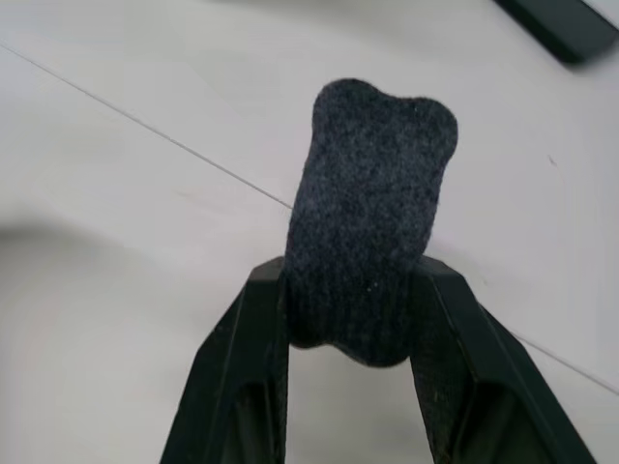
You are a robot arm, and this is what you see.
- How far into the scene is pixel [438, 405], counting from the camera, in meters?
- 0.069 m
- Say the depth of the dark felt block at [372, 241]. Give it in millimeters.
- 82 mm
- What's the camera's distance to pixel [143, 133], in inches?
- 8.6 in
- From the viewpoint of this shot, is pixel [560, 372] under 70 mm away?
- no
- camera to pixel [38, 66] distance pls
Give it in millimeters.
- 225 mm
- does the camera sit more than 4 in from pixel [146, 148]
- yes
